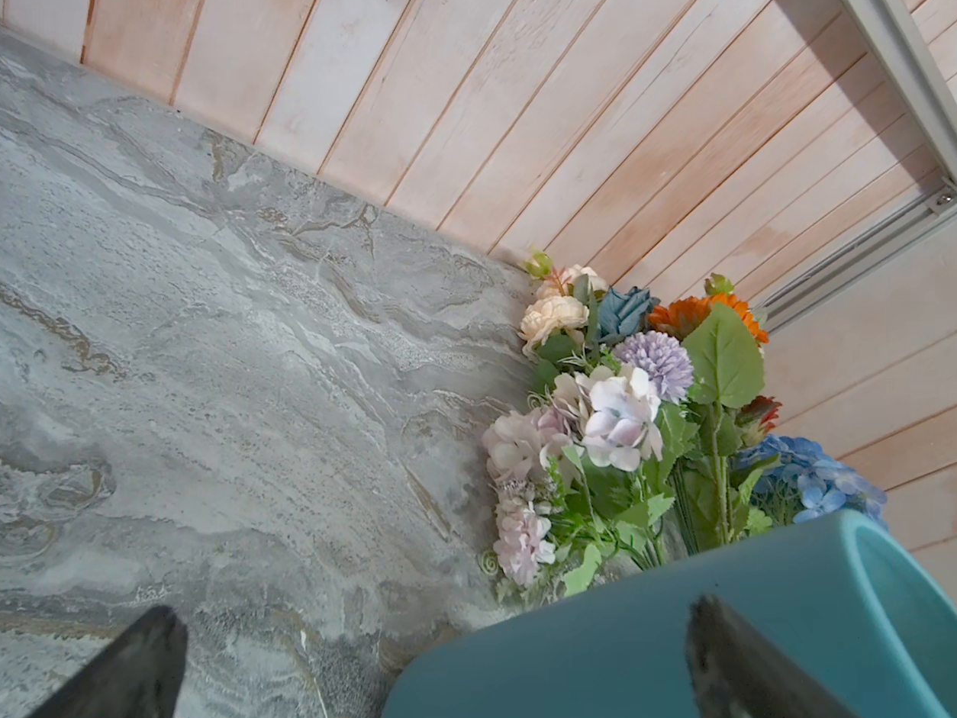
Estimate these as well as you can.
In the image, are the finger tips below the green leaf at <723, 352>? Yes.
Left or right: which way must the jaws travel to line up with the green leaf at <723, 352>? Pretty sure it's right.
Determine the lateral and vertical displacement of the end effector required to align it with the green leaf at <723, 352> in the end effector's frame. You'd move 0.265 m right and 0.131 m down.
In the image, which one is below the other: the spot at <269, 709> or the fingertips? In the image, the spot at <269, 709> is below the fingertips.
